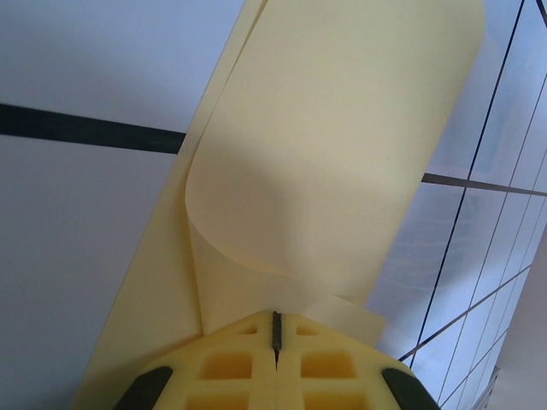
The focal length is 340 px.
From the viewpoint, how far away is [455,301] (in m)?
0.234

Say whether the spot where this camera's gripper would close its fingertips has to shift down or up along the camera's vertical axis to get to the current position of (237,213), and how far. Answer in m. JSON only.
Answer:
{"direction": "up", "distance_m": 0.033}

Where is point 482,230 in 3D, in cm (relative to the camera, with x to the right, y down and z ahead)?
(14.4, 1.6, 22.9)

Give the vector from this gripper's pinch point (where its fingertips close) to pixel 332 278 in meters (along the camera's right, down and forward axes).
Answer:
(0.019, -0.011, 0.017)

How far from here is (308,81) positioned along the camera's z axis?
7.9 cm

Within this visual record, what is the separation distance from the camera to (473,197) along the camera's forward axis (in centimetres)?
19.3

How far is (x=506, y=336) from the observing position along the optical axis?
545 millimetres

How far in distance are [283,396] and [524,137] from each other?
0.267 meters

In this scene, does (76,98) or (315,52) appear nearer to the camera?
(76,98)

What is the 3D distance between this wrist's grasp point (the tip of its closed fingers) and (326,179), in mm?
44

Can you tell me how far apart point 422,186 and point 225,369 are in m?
0.109

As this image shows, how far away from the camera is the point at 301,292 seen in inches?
3.96

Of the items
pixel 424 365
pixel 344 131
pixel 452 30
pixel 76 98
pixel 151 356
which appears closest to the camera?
pixel 76 98

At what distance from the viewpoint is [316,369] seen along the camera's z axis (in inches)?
2.86

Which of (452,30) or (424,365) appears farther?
(424,365)

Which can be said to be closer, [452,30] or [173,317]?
[173,317]

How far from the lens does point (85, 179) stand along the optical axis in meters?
0.052

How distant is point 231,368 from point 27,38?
68mm

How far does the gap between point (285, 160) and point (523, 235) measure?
1.248 feet

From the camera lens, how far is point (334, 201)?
0.100m

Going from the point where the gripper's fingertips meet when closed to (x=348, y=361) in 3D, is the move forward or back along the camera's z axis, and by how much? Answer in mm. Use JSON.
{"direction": "back", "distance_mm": 25}

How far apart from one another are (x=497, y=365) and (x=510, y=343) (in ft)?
0.146

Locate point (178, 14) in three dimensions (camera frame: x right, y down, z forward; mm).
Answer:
(-15, -31, 55)

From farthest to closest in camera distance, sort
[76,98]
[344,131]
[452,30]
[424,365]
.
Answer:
[424,365] → [452,30] → [344,131] → [76,98]

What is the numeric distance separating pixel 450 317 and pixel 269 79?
0.231 metres

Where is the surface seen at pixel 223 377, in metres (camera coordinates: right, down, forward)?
(-0.010, 0.037, 0.073)

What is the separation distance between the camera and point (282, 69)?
73 mm
